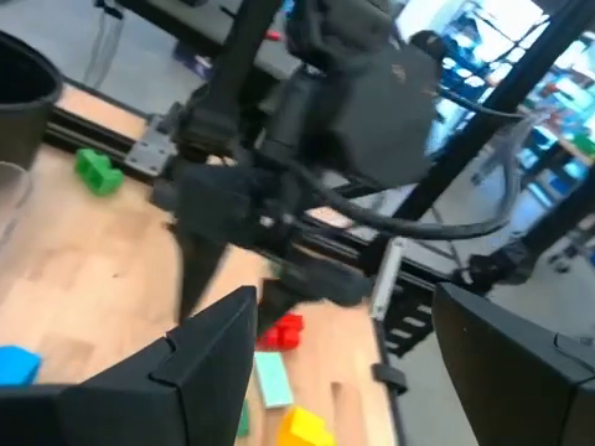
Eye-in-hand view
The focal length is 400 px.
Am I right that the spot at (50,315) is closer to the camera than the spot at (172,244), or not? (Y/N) Y.
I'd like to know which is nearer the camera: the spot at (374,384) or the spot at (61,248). The spot at (61,248) is in front.
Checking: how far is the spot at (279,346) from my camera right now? About 19.8 inches.
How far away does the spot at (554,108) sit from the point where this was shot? Maybe 162.8 inches.
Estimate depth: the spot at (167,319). I'd say 18.3 inches.
